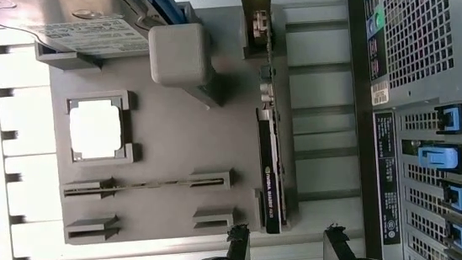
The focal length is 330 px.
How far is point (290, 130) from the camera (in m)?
0.307
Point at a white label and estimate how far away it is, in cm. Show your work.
Pixel: (380, 90)
Edges: (379, 82), (379, 103)
Apparent span = 103 - 82 = 21 px
Physical span: about 1.7 cm
Distance from the camera = focal length * physical span / apparent span = 330 * 1.7 / 21 = 26.7 cm
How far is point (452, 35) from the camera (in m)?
0.169
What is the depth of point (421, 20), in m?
0.198
